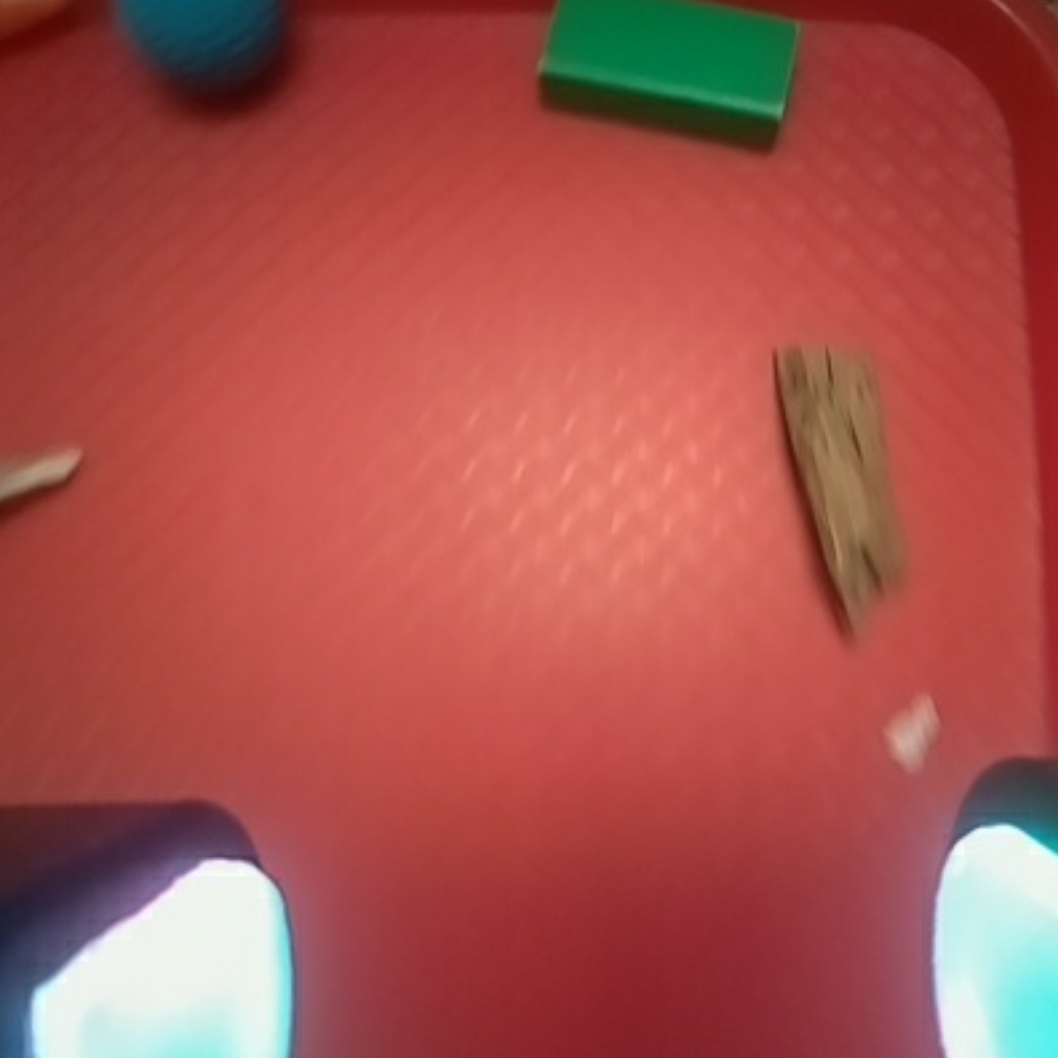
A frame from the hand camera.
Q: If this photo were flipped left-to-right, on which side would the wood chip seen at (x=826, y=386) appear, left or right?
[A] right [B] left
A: B
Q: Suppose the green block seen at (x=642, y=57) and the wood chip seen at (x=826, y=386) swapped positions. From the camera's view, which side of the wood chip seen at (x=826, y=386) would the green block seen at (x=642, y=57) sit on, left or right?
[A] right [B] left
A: A
